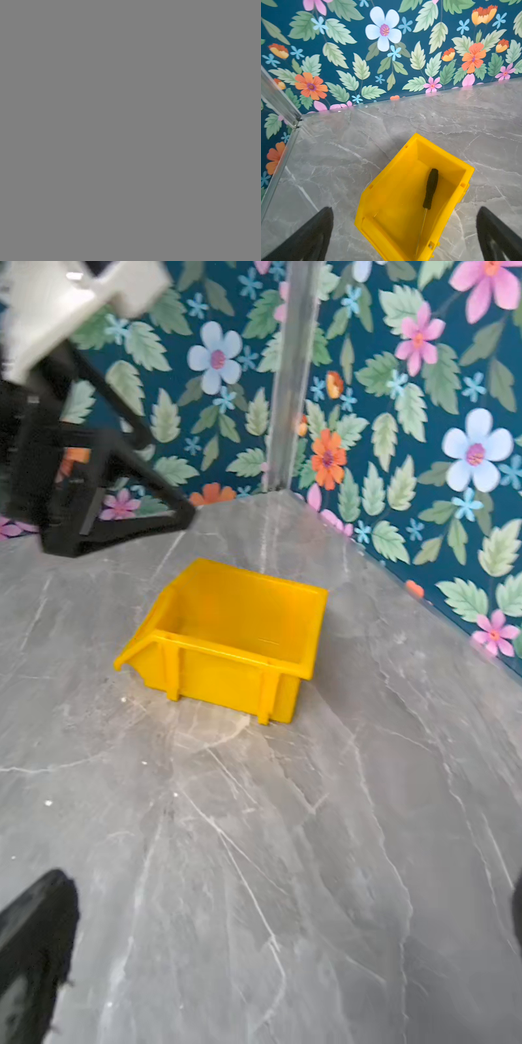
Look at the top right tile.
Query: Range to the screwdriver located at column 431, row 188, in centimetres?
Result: 28.5 centimetres
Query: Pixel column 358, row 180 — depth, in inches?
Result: 13.3 inches
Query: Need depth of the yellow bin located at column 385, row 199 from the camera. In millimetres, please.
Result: 295 millimetres
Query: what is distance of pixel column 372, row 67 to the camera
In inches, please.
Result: 16.6 inches
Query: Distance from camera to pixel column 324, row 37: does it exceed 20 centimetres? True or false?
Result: True
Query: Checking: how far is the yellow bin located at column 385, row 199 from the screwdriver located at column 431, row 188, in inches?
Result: 3.7 inches
